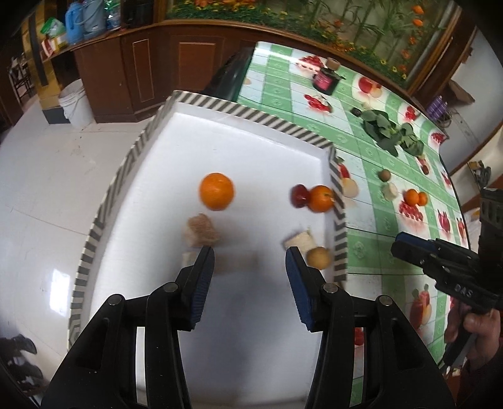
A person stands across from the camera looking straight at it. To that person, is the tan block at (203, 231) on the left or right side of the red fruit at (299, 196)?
right
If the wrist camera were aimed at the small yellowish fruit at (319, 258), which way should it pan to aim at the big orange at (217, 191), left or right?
left
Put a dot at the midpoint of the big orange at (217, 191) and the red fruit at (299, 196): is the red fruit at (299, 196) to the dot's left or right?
right
